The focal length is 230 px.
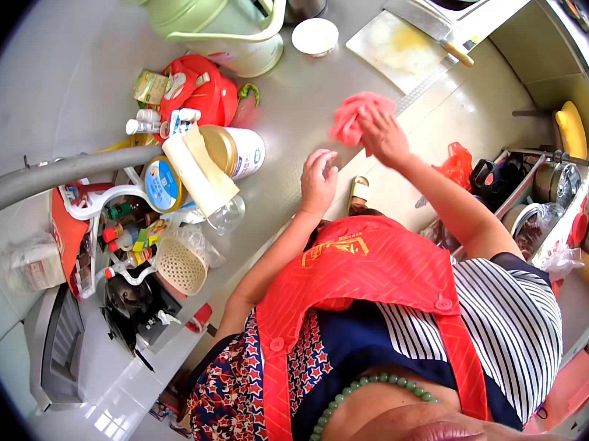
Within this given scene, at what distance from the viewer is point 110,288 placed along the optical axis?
2.574ft

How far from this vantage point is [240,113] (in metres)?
0.54

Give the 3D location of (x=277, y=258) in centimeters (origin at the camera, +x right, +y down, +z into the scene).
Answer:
(-3.2, 6.9, 40.8)

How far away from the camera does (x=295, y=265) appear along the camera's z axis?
0.999 feet

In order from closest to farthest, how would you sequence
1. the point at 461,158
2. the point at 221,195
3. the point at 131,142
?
the point at 221,195 < the point at 131,142 < the point at 461,158

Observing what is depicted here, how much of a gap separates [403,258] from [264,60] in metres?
0.50

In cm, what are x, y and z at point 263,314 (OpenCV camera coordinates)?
(-4.0, 11.6, 26.3)

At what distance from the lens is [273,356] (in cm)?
19.2

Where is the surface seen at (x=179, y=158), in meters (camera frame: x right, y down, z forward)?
(-0.230, -0.121, 0.397)

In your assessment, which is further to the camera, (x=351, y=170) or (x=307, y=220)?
(x=351, y=170)

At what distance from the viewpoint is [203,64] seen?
38.6 centimetres

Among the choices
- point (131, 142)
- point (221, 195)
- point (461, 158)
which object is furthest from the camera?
point (461, 158)

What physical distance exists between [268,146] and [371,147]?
26.8 centimetres

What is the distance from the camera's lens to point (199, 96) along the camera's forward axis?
0.41 metres

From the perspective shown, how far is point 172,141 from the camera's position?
392 mm

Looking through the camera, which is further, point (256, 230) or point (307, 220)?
point (256, 230)

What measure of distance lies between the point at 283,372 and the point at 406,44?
0.66m

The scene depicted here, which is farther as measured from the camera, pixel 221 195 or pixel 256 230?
pixel 256 230

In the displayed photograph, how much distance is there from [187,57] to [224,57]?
0.449ft

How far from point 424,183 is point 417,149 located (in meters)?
1.05

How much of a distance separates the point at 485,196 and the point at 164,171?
149.1cm

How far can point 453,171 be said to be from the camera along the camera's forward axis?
3.557 feet

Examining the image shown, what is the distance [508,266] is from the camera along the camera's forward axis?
16.2cm
